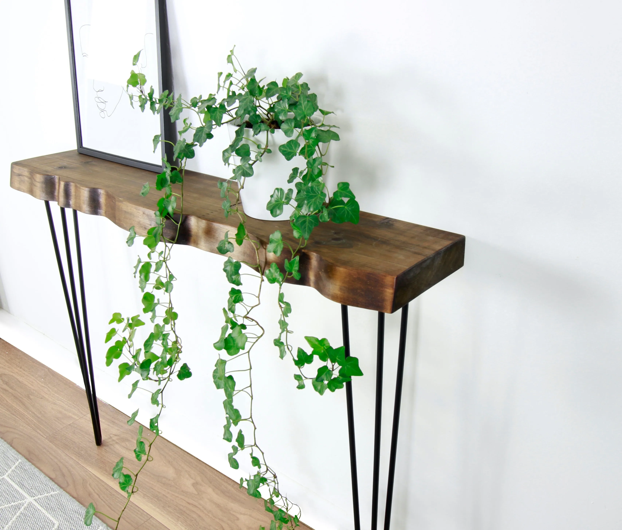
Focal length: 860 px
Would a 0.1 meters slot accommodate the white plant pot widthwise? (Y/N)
N
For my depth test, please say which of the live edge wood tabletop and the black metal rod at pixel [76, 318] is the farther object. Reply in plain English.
From the camera's viewpoint, the farther of the live edge wood tabletop and the black metal rod at pixel [76, 318] is the black metal rod.
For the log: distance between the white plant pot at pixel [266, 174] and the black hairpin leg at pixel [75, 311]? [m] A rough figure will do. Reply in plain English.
The real-world distance between the white plant pot at pixel [266, 174] and the black hairpin leg at pixel [75, 311] is approximately 0.9 meters.
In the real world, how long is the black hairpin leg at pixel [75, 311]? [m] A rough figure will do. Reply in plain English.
The real-world length of the black hairpin leg at pixel [75, 311] comes to approximately 0.7 meters.
